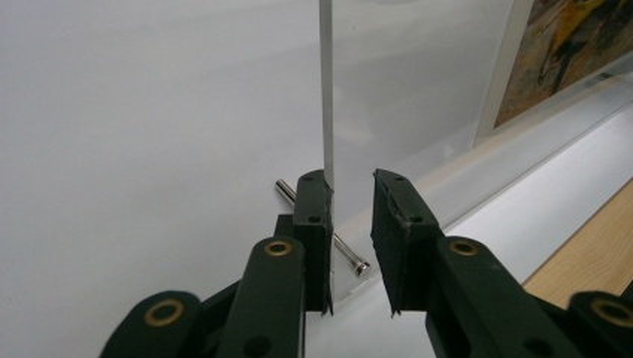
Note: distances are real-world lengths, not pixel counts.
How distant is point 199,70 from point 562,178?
10.05 inches

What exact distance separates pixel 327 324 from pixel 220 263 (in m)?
0.054

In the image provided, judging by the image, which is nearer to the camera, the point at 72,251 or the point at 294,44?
the point at 72,251

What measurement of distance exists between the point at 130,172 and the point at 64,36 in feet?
0.468

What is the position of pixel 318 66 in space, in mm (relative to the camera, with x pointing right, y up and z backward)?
(3, 86, -248)

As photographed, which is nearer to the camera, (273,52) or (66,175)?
(66,175)

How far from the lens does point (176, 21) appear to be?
26.0 cm

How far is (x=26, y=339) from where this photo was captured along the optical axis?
0.118 metres

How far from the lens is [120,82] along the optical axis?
8.18 inches

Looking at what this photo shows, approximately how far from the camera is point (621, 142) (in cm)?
24.3

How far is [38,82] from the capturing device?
19.8 centimetres

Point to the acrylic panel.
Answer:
[326, 90]

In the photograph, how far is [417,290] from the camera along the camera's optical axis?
0.258 feet

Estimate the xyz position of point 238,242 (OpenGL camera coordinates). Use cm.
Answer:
(-3.6, -3.0, -15.2)

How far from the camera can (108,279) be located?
0.440 ft

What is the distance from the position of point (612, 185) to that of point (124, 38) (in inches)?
14.04

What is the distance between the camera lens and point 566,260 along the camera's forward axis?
0.169 meters

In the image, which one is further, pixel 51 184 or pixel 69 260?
pixel 51 184

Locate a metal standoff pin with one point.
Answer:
(345, 251)
